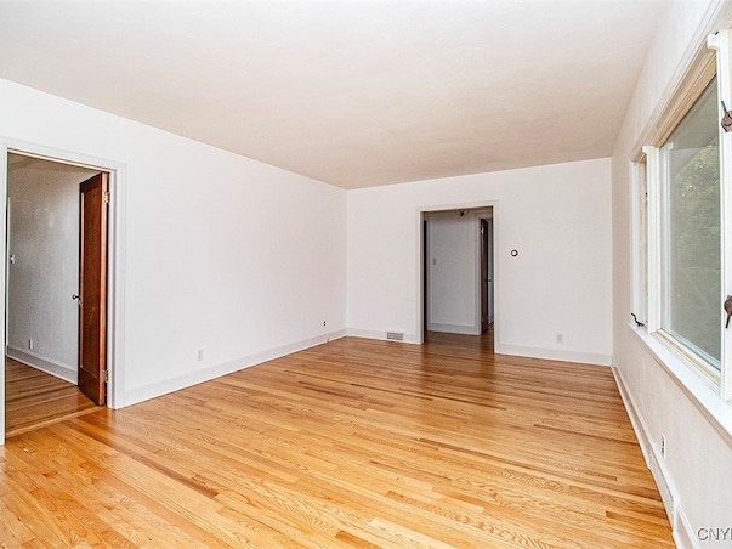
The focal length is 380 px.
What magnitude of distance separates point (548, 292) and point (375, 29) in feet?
13.7

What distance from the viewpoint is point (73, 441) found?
2.72m

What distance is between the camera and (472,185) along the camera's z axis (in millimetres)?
5647

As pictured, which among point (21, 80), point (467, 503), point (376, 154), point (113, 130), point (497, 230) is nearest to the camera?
point (467, 503)

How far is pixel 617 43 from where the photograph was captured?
2305 millimetres

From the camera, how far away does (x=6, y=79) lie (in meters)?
2.67

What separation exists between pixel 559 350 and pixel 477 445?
2973 millimetres

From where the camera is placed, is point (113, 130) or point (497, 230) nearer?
point (113, 130)

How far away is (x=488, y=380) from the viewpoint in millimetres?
4197

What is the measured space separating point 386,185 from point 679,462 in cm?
516

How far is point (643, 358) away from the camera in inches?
108

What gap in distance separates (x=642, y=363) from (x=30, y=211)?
6.47 meters

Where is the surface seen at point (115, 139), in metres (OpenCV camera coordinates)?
(-2.21, -1.20, 3.35)

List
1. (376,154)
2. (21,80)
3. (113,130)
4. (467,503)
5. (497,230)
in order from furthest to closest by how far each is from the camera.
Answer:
(497,230)
(376,154)
(113,130)
(21,80)
(467,503)

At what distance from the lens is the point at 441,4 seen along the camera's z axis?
194 centimetres

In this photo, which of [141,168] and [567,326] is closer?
[141,168]

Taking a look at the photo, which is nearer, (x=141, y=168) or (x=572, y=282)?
(x=141, y=168)

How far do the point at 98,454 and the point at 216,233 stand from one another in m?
2.41

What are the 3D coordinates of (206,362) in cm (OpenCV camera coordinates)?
(-175, 97, 419)

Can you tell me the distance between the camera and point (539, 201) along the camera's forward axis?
5210 millimetres

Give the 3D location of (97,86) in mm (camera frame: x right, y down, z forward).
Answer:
(-1980, -1384, 2790)

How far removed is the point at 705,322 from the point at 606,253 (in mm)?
3330

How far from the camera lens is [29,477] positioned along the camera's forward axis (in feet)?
7.35
